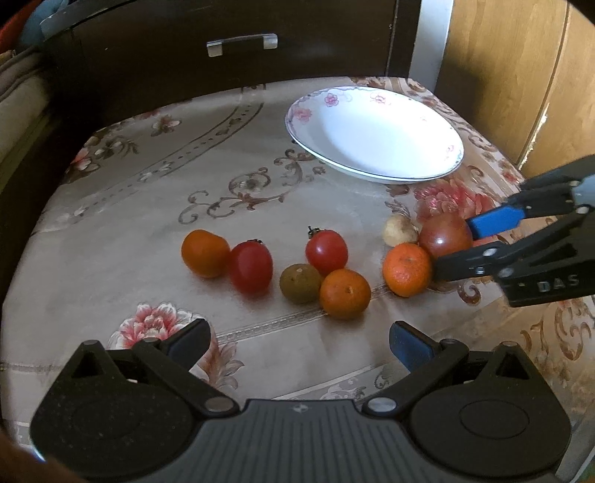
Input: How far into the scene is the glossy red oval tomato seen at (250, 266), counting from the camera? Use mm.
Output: 167
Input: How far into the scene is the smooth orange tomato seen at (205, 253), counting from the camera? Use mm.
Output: 170
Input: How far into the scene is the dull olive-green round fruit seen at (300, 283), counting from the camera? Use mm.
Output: 166
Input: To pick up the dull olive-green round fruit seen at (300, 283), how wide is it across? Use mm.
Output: 25
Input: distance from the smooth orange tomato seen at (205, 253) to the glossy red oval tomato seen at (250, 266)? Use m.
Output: 0.031
